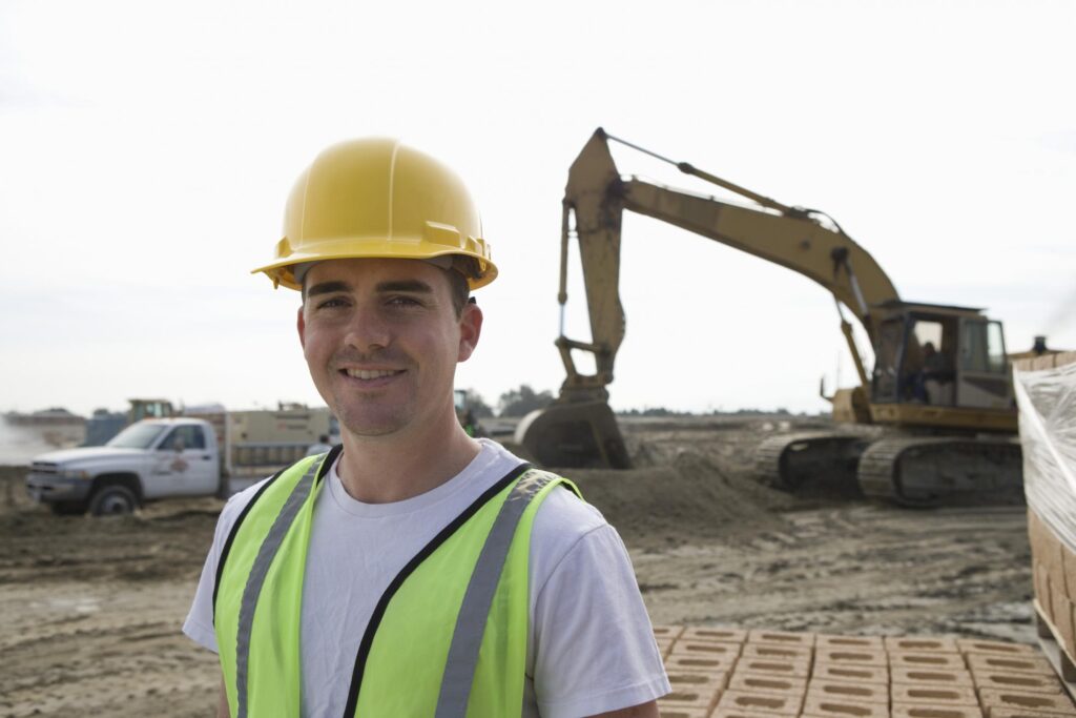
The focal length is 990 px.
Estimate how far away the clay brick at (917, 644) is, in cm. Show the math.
Edge pixels: (885, 644), (957, 645)
True size ~ 35.2 cm
Apparent size = sqrt((957 - 885)**2 + (645 - 644)**2) = 72 px
Depth = focal length * true size / apparent size = 990 * 35.2 / 72 = 484.0 cm
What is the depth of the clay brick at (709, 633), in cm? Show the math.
Edge pixels: (683, 632), (746, 635)
True size ~ 33.3 cm
Apparent size = sqrt((746 - 683)**2 + (635 - 632)**2) = 63 px
Depth = focal length * true size / apparent size = 990 * 33.3 / 63 = 523.3 cm
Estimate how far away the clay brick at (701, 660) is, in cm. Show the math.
Edge pixels: (667, 657), (735, 659)
True size ~ 31.4 cm
Apparent size = sqrt((735 - 667)**2 + (659 - 657)**2) = 68 px
Depth = focal length * true size / apparent size = 990 * 31.4 / 68 = 457.1 cm
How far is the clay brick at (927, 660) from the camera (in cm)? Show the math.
Edge pixels: (889, 662), (964, 662)
True size ~ 34.3 cm
Apparent size = 964 - 889 = 75 px
Depth = focal length * true size / apparent size = 990 * 34.3 / 75 = 452.8 cm
